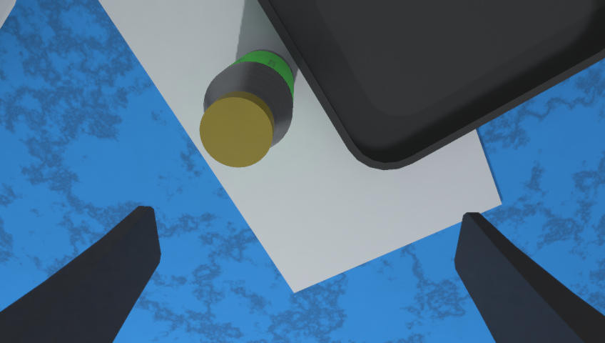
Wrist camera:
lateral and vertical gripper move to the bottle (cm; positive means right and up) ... (-2.6, +2.1)
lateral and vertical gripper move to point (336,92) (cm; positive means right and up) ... (+2.0, +0.4)
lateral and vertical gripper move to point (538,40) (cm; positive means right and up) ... (+16.3, +4.1)
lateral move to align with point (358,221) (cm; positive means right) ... +4.4
